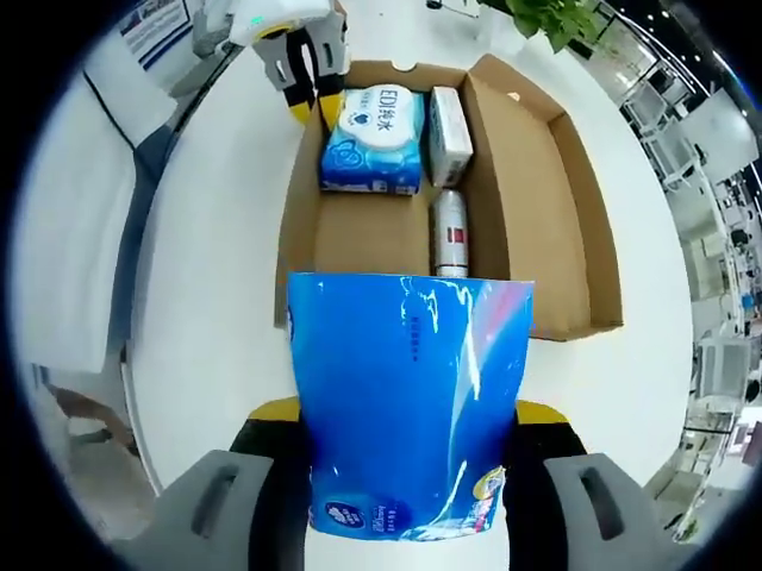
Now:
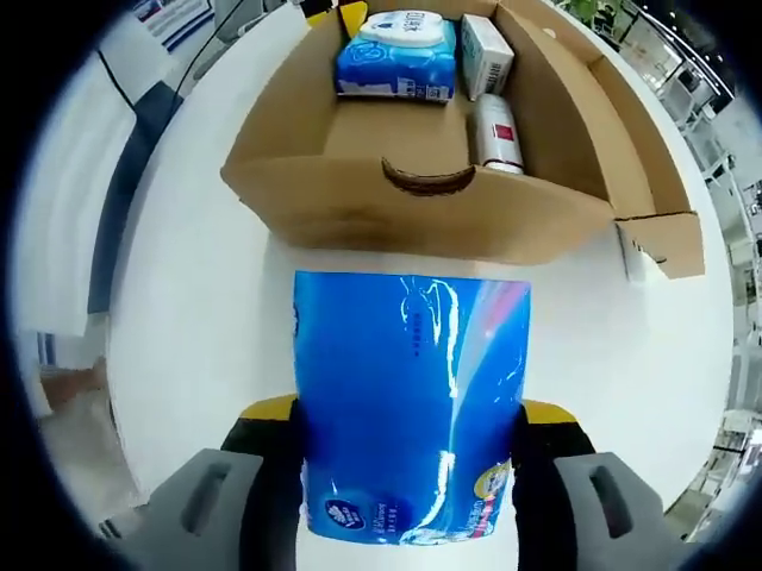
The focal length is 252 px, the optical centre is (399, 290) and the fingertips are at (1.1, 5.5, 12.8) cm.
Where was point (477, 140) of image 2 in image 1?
[436, 237]
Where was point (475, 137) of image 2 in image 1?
[435, 232]
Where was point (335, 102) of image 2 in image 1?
[320, 196]
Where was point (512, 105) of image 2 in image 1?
[466, 201]
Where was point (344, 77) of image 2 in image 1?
[328, 179]
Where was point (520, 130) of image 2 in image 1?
[471, 227]
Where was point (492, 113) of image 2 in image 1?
[449, 215]
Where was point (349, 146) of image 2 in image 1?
[335, 245]
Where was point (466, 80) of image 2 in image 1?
[431, 163]
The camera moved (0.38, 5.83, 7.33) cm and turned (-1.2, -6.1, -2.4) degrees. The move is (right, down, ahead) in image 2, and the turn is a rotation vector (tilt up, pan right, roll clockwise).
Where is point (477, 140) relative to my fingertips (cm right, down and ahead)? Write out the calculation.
Match in image 1: (436, 237)
Lens distortion: too large to triangulate
Estimated depth ≈ 15.4 cm
Right of the camera ≈ 5.7 cm
Down from the camera ≈ -11.0 cm
From the fingertips = (right, down, depth) - fingertips = (5.7, -11.0, 15.4) - (1.1, 5.5, 12.8) = (4.6, -16.5, 2.6) cm
Between the fingers? no
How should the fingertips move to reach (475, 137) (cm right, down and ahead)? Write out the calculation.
Match in image 1: (435, 232)
Lens distortion: too large to triangulate
Estimated depth ≈ 15.9 cm
Right of the camera ≈ 5.8 cm
Down from the camera ≈ -11.6 cm
From the fingertips = (right, down, depth) - fingertips = (5.8, -11.6, 15.9) - (1.1, 5.5, 12.8) = (4.7, -17.1, 3.1) cm
Between the fingers? no
